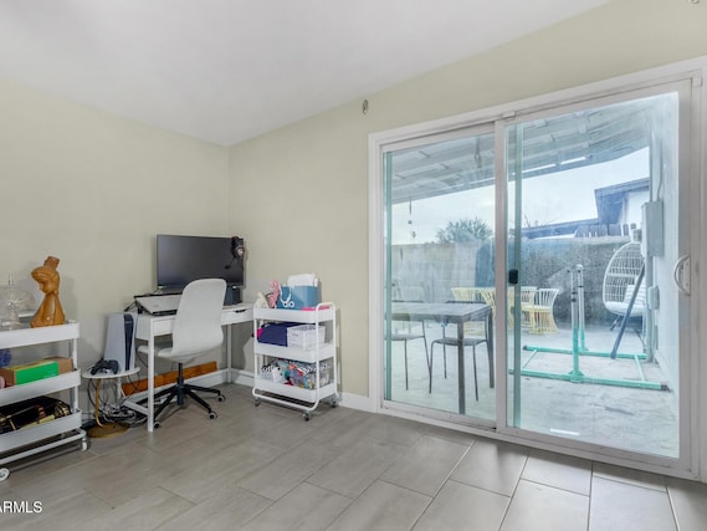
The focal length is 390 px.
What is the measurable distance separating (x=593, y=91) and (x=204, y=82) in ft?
7.81

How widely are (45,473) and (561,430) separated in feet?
9.42

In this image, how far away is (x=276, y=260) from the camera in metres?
3.47

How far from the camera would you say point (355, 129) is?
2977mm

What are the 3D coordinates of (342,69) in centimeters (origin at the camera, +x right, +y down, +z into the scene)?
(-7, -128, 254)

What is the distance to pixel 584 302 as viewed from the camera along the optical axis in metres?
2.21

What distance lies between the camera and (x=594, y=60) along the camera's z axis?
212cm

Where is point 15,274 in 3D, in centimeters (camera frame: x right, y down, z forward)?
(-210, 5, 240)

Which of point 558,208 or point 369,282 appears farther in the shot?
point 369,282

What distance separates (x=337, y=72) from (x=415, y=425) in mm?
2431

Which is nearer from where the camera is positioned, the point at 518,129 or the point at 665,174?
the point at 665,174

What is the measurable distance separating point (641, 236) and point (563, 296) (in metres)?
0.50

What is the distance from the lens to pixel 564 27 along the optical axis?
7.21 ft

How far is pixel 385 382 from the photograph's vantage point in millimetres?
2907

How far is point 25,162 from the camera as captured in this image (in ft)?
8.08

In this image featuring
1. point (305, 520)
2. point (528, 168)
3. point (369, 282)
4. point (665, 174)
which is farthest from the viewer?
point (369, 282)

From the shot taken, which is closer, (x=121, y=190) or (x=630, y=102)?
(x=630, y=102)

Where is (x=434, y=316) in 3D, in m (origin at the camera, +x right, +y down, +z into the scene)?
(0.57, 0.36, 2.74)

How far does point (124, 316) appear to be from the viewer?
8.86 ft

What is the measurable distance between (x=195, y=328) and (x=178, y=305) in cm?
29

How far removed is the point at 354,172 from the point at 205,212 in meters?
1.53

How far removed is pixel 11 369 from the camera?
214 centimetres

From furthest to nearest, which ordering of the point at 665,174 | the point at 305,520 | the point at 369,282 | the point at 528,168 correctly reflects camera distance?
the point at 369,282, the point at 528,168, the point at 665,174, the point at 305,520
